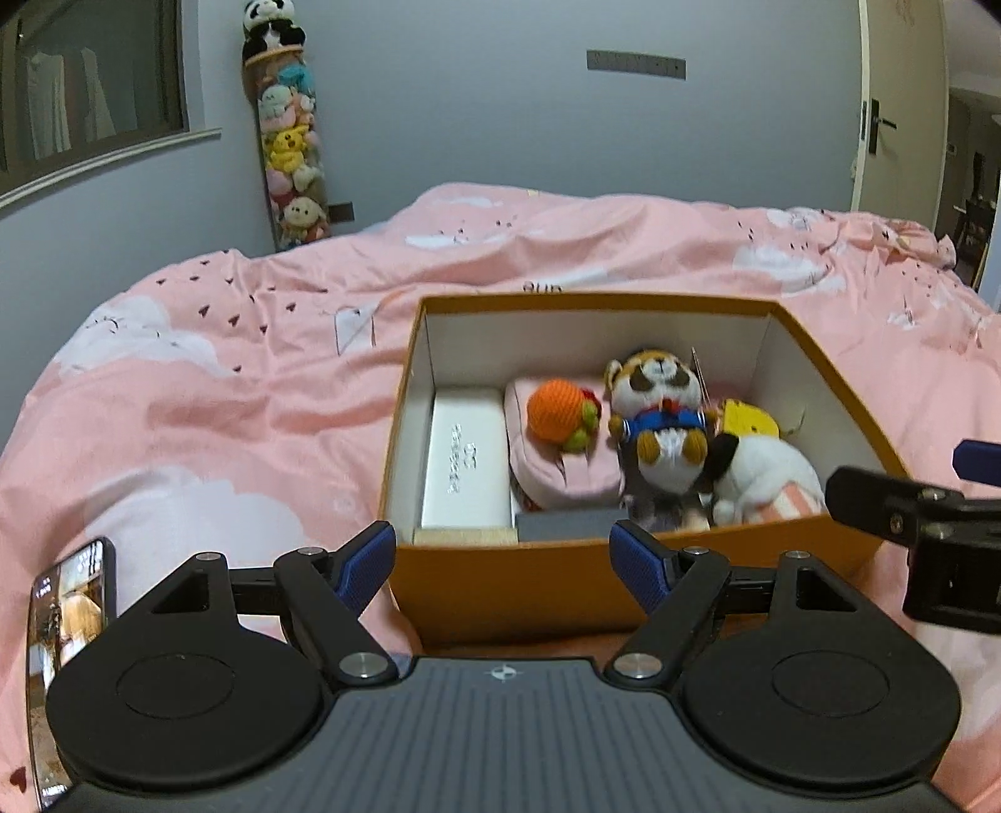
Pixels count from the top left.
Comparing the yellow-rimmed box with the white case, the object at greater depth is the white case.
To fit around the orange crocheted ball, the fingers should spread 0.035 m.
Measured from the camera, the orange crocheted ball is 0.302 m away.
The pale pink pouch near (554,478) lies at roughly 0.300 m from the camera.
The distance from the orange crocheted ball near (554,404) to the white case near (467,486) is 0.078 m.
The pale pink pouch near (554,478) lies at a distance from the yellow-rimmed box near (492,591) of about 0.118 m.
